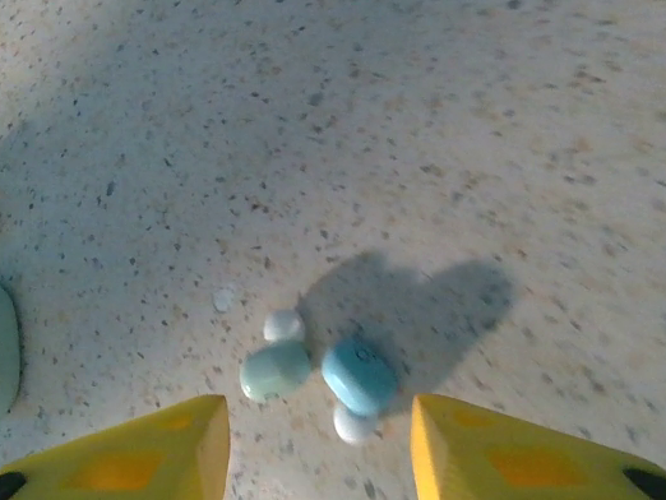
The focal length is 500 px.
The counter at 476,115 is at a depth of 14.1 cm.
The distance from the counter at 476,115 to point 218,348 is 10.7 cm.
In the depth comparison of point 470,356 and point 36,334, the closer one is point 470,356.
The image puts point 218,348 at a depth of 16.3 cm.
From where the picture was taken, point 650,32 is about 12.9 cm away.
